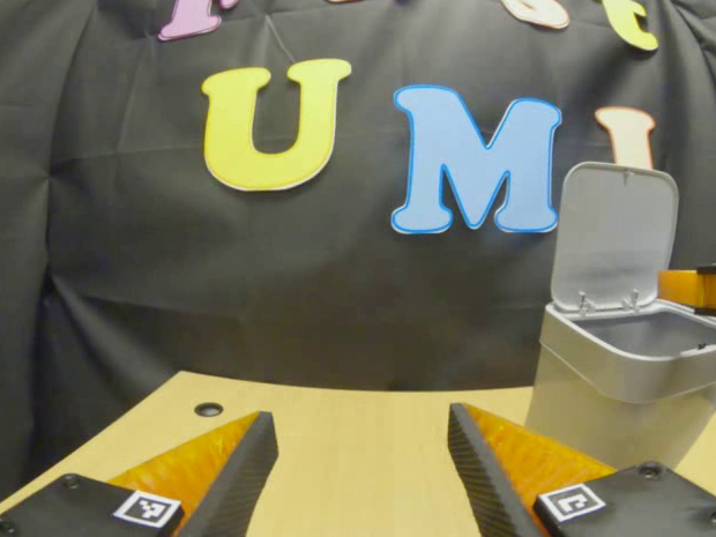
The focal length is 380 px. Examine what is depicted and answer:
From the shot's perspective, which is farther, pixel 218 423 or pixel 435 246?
pixel 435 246

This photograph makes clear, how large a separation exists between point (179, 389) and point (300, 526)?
18.77 inches

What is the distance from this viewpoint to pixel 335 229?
28.58 inches

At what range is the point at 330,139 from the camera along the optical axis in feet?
2.30

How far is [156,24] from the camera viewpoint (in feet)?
2.27

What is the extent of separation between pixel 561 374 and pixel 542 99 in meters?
0.66

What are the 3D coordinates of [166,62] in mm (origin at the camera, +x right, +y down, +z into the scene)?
(-484, -583, 704)

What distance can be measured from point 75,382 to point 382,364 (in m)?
0.92

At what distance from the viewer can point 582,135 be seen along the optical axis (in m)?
0.66

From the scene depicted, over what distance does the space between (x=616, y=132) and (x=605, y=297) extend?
53.3cm

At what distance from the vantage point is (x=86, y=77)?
28.33 inches

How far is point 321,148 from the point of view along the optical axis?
70.6 centimetres

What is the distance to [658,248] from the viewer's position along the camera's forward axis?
0.40m

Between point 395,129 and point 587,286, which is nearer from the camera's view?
point 587,286

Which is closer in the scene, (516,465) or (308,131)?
(516,465)

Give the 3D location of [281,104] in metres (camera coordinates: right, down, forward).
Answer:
(-0.164, -0.395, 0.704)

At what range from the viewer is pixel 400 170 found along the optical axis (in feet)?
2.30

